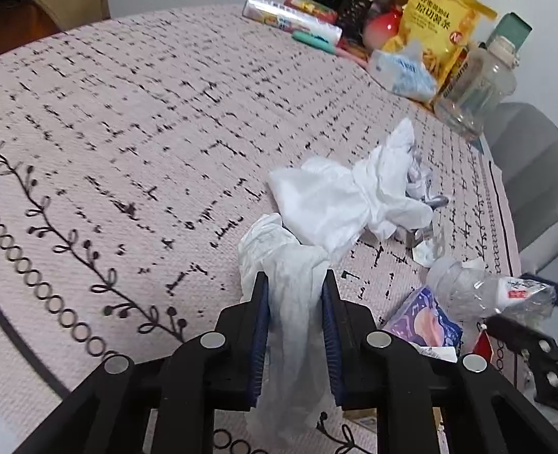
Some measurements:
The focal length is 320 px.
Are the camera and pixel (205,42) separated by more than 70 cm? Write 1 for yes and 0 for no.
0
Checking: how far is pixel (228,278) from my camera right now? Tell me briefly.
Around 18.8 cm.
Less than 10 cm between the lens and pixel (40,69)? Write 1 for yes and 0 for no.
0
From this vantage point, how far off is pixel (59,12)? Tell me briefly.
Roughly 36.6 cm from the viewpoint.
